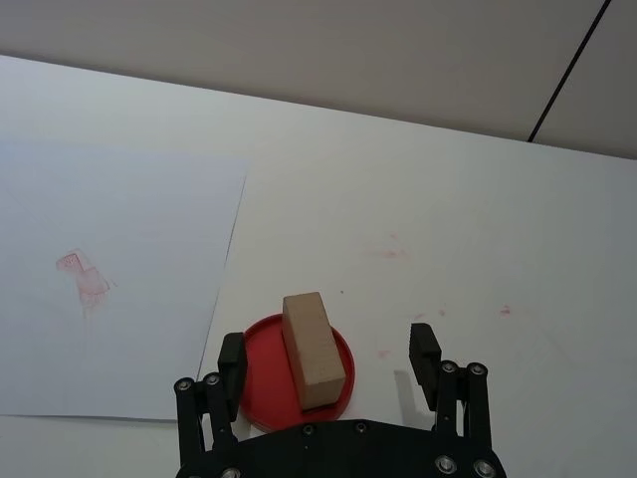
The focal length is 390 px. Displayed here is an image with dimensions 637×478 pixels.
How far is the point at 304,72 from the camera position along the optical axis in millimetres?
393

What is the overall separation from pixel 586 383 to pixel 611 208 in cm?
18.4

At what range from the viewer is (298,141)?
1.123 feet

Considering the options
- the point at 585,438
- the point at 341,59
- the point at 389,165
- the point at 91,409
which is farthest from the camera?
the point at 341,59

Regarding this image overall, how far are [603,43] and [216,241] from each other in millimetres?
396

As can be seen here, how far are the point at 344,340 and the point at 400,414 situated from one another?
50mm

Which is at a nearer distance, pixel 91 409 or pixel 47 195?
pixel 91 409

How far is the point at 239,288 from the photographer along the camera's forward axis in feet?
0.80

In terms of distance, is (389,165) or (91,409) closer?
(91,409)

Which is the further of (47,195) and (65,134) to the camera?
(65,134)

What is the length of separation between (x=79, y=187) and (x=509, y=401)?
12.27 inches

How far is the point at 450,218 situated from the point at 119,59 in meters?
0.35

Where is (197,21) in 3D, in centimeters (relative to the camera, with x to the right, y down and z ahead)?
(-11.6, -20.6, 36.6)

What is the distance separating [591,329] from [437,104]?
0.26m

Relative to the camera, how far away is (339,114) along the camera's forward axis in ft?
1.25

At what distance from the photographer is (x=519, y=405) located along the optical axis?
0.22 metres

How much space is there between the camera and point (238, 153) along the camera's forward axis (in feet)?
1.05

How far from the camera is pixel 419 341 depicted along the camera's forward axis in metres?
0.17

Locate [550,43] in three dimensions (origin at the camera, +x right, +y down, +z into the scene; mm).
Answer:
(218, -185, 366)

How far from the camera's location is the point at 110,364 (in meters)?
0.20

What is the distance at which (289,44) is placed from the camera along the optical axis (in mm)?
377

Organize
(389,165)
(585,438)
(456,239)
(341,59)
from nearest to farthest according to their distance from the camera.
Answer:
(585,438) < (456,239) < (389,165) < (341,59)

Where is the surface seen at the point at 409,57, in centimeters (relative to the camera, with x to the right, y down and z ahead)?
(8.7, -17.8, 38.0)
